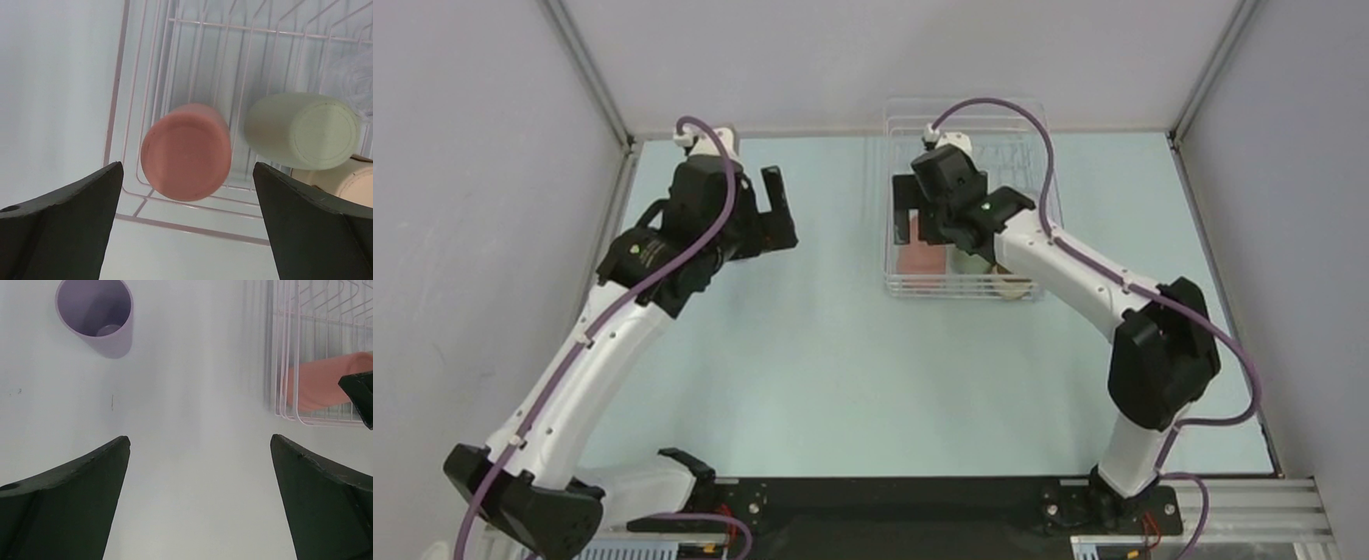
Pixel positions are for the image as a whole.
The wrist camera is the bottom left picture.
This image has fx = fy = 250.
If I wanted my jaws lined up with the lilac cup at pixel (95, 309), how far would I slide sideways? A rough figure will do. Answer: My estimate is 15 centimetres to the left.
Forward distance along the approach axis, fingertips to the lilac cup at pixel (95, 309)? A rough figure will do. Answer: The lilac cup at pixel (95, 309) is 26 centimetres ahead.
